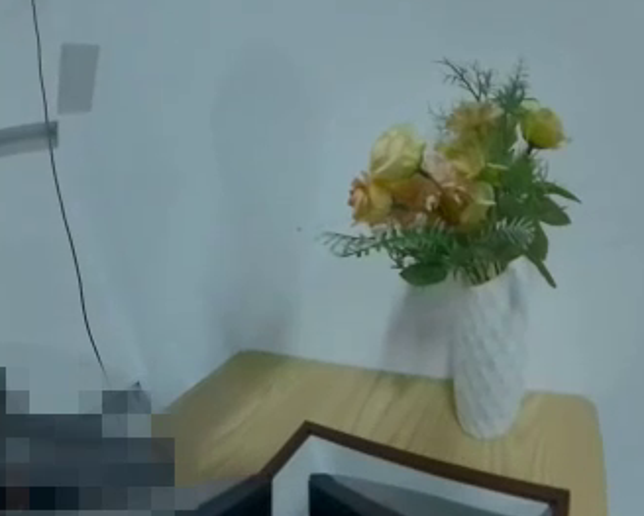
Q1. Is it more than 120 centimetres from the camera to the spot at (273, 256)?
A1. no

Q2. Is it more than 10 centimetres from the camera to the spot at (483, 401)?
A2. yes

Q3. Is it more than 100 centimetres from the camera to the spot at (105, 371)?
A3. no

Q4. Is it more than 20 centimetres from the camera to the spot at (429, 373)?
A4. yes

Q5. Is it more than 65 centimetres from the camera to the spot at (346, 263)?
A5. no

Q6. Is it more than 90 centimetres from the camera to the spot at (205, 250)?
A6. no

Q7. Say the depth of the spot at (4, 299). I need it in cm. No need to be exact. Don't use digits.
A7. fifty-one centimetres

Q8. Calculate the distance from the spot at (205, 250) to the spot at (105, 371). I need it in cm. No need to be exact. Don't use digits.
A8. fifty-five centimetres

